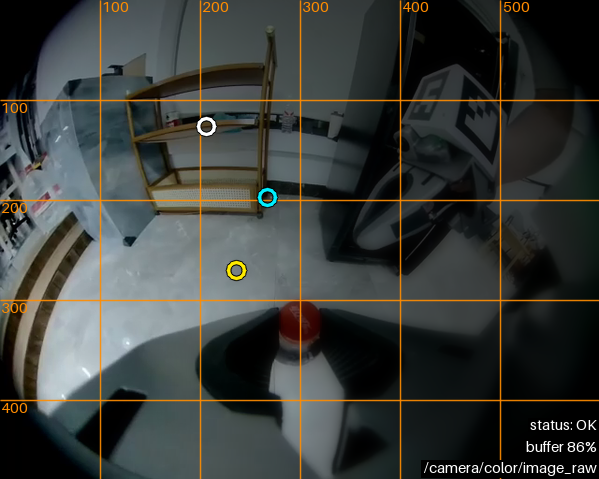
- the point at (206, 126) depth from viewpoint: 16.0 inches
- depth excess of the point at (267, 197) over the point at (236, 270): 16.6 inches
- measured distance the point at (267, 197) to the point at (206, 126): 22.6 inches
